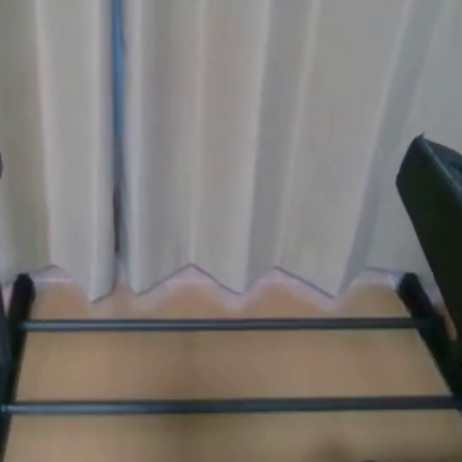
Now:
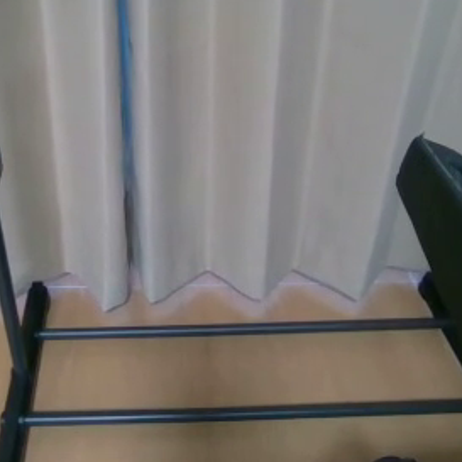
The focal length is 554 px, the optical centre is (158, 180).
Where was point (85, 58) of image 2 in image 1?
[77, 53]
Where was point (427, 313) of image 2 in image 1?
[404, 313]
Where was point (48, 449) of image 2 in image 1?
[29, 438]
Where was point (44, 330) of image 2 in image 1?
[29, 321]
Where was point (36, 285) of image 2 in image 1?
[22, 277]
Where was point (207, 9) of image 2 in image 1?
[198, 9]
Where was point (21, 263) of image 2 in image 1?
[7, 255]
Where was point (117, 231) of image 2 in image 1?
[104, 225]
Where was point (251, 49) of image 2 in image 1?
[240, 50]
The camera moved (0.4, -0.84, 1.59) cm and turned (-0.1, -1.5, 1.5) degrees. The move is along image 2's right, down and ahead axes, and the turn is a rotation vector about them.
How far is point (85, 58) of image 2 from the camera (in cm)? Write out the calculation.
In image 1: (77, 53)
Lens distortion: small
Corrected for the turn = (77, 53) rotated by (0.1, 1.5, -1.5) degrees = (88, 54)
Shift in y = 54 - 58 = -4 px, too small to triangulate
Depth: about 79.7 cm
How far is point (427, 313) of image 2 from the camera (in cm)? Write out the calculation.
In image 1: (404, 313)
Lens distortion: small
Corrected for the turn = (404, 313) rotated by (0.1, 1.5, -1.5) degrees = (425, 307)
Shift in y = 307 - 313 = -6 px, too small to triangulate
Depth: about 103.0 cm
